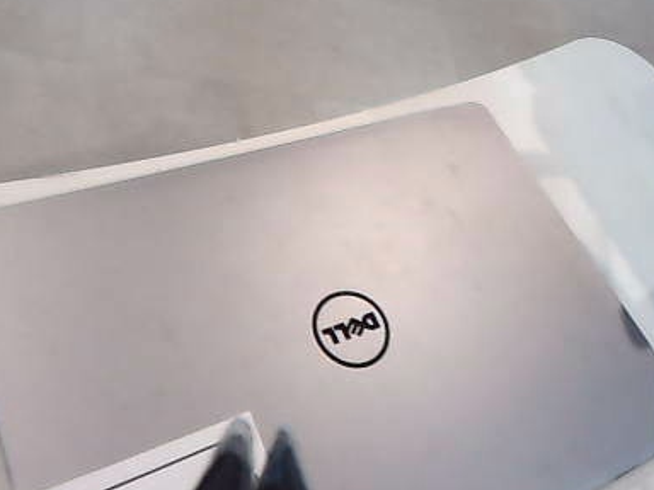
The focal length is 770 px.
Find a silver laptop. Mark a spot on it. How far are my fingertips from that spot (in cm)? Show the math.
Where the fingertips would meet: pixel (257, 463), depth ~ 9.5 cm
Silver laptop: pixel (377, 288), depth ~ 40.2 cm
Forward = object depth - fingertip depth = 40.2 - 9.5 = 30.7 cm
Right of the fingertips ~ 3.2 cm
Down from the fingertips ~ 3.2 cm
Total distance = sqrt(forward**2 + right**2 + down**2) = sqrt(30.7**2 + 3.2**2 + 3.2**2) = 31.0 cm
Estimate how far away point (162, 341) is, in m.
0.352
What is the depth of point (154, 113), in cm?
129.5
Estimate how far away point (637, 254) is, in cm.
49.3
